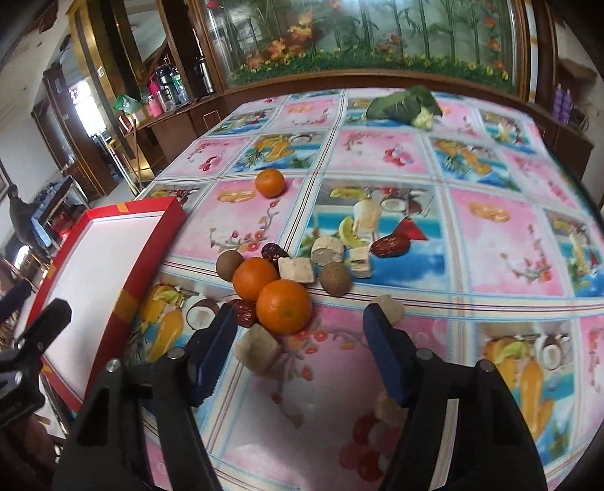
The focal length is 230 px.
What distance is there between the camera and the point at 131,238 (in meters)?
0.246

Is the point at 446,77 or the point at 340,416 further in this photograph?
the point at 446,77

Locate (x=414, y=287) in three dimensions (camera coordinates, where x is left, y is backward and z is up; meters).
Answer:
(-0.083, -0.153, -0.027)

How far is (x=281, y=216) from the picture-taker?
0.229 m

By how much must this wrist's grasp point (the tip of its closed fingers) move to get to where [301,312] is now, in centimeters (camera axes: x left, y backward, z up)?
(0.0, -0.7, -0.2)

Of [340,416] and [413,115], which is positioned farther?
[413,115]

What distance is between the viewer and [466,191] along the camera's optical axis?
0.203 meters

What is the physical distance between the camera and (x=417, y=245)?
6.88 inches

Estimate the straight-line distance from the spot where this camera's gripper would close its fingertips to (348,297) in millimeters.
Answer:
45

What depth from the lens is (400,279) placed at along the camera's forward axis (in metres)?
0.159

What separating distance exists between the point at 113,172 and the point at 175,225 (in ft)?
13.200

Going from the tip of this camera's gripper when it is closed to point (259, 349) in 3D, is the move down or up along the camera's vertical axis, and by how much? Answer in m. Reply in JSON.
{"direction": "down", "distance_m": 0.022}

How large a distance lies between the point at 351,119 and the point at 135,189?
2328mm

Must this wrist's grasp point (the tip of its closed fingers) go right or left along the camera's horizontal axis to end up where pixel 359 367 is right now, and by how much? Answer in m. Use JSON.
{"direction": "right", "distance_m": 0.036}

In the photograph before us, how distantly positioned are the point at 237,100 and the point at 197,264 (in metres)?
1.351

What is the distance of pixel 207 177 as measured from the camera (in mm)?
321

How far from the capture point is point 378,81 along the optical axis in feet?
2.883

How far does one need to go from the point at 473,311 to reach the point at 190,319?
0.717ft

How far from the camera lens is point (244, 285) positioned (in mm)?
154

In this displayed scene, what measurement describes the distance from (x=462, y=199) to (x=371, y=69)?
43.99 inches

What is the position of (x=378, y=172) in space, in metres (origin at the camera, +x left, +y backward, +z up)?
(-0.091, -0.246, 0.088)

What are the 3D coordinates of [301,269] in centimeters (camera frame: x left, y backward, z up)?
(-0.1, -15.8, -1.4)

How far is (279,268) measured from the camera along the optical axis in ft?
0.536

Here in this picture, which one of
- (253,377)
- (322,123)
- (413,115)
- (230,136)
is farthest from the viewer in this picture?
(230,136)

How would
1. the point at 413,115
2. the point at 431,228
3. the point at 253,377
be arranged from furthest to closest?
the point at 413,115 → the point at 431,228 → the point at 253,377

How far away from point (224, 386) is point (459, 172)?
32.4 cm

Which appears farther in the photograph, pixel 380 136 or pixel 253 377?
pixel 380 136
